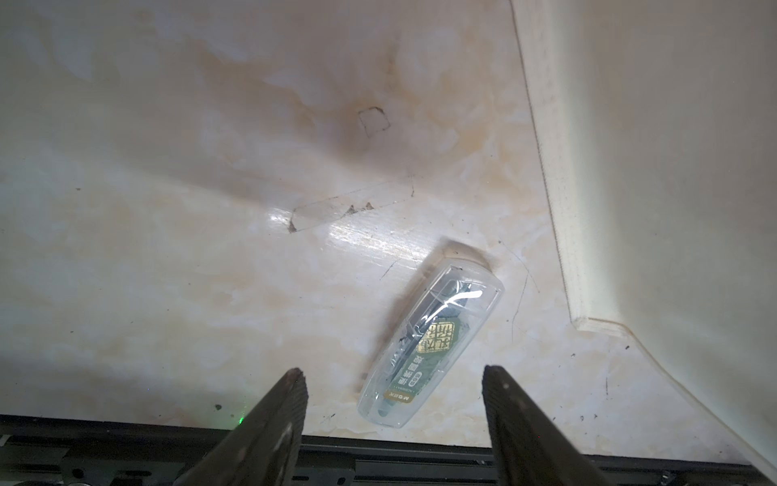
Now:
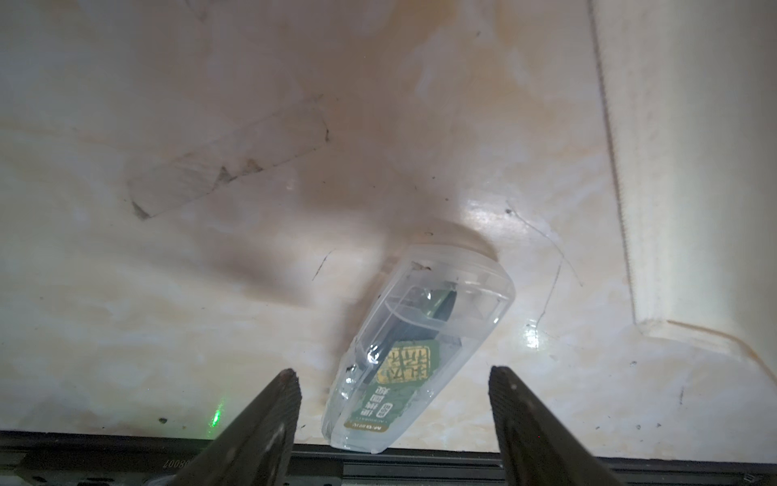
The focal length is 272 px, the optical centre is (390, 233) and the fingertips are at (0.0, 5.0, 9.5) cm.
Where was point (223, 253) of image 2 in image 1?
[330, 257]
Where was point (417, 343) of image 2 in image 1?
[448, 319]
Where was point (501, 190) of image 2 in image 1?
[496, 229]
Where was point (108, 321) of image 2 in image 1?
[226, 305]
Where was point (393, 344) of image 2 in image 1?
[433, 319]
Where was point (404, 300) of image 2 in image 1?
[441, 292]
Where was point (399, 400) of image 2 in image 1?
[427, 369]
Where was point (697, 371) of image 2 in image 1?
[613, 364]
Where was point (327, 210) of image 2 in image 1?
[402, 235]
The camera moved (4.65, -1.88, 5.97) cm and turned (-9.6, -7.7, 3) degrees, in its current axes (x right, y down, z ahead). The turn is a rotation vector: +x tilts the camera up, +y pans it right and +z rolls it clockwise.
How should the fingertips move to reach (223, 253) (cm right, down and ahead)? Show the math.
Match in image 1: (330, 257)
Lens distortion: small
With the camera's turn undone = (330, 257) rotated by (9.6, 7.7, -3) degrees = (368, 213)
Disparity in x = 368 - 223 = 145 px
Pixels from centre = 368 - 390 = -22 px
Depth = (focal length · move right - pixels from centre · move ahead) / disparity = (272 · 4.65 - (-22) · 5.97) / 145 = (1264.8 - (-131.34)) / 145 = 1396.14 / 145 = 9.6 cm
Right of the camera = (x - centre x) · depth / focal length = (223 - 390) · 9.6 / 272 = -5.9 cm
Down from the camera = (y - centre y) · depth / focal length = (253 - 233) · 9.6 / 272 = 0.7 cm
From the fingertips = (right, down, depth) - fingertips = (-5.9, 0.7, 9.6) - (0.0, 5.0, 9.5) = (-5.9, -4.3, 0.1) cm
Between the fingers? no
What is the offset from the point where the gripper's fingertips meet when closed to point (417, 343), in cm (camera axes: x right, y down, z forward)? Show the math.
Match in image 1: (448, 319)
Lens distortion: small
With the camera's turn undone = (448, 319) rotated by (9.6, 7.7, -3) degrees = (488, 269)
Disparity in y = 269 - 343 = -74 px
Pixels from centre = 269 - 233 = 36 px
Depth = (focal length · move down - pixels from centre · move ahead) / disparity = (272 · (-1.88) - 36 · 5.97) / (-74) = (-511.36 - 214.92) / (-74) = -726.28 / (-74) = 9.8 cm
Right of the camera ≈ 1.0 cm
Down from the camera ≈ 3.7 cm
From the fingertips = (right, down, depth) - fingertips = (1.0, 3.7, 9.8) - (0.0, 5.0, 9.5) = (1.0, -1.3, 0.3) cm
Between the fingers? maybe
